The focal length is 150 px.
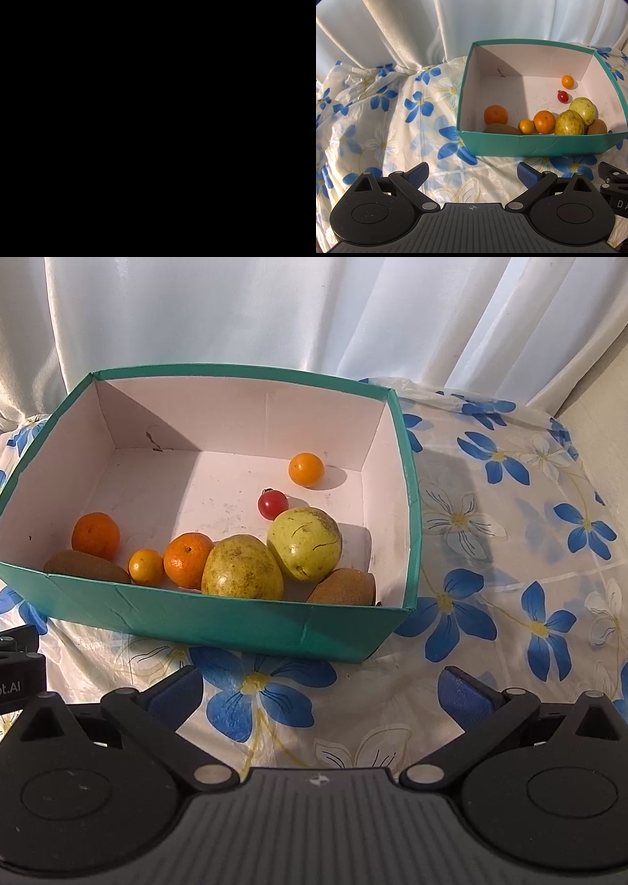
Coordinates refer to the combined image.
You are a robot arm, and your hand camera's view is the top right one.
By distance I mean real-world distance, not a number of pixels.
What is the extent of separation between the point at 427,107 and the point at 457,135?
0.354ft

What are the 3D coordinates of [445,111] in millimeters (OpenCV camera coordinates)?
(-59, -37, 320)

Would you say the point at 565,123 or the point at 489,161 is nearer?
the point at 565,123

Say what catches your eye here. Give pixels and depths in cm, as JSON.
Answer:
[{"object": "cloth", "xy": [380, 121], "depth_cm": 34.0}, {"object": "teal cardboard box", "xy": [534, 146], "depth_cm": 18.4}]

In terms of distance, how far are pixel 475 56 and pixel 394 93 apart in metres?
0.266

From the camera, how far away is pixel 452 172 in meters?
0.261

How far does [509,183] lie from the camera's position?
23.3cm

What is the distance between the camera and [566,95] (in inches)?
10.34

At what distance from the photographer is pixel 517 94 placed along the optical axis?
310 mm

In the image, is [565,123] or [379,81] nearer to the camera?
[565,123]

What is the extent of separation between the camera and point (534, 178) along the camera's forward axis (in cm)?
9.7

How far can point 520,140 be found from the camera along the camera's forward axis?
6.62 inches

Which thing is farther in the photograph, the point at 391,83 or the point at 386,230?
the point at 391,83

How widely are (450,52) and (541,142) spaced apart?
1.076 feet

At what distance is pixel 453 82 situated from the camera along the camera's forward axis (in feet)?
1.142

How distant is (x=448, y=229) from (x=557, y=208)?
0.165ft

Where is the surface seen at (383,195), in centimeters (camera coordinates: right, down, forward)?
(-4.7, 3.5, 6.1)

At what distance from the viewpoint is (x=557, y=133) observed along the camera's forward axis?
0.222 meters
